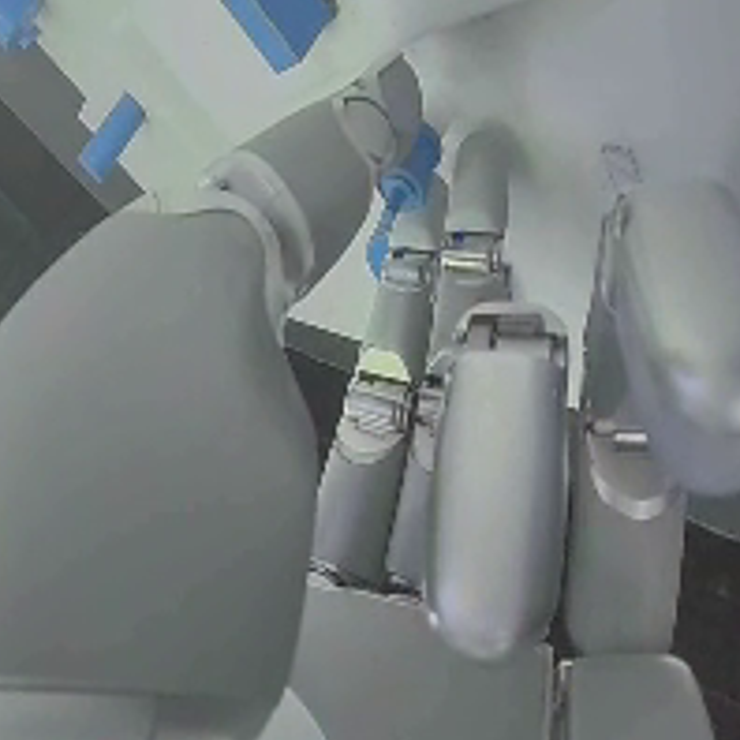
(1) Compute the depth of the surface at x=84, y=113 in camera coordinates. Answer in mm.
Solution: The surface at x=84, y=113 lies at roughly 288 millimeters from the camera.
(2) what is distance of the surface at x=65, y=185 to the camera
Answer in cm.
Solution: The surface at x=65, y=185 appears at a camera distance of 94.2 centimeters.
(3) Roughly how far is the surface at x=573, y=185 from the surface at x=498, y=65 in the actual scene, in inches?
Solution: The Euclidean distance from the surface at x=573, y=185 to the surface at x=498, y=65 measures 1.3 inches.
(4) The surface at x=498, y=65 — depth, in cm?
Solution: From where the picture was taken, the surface at x=498, y=65 is about 10.9 centimeters away.
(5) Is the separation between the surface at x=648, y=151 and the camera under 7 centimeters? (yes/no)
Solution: no
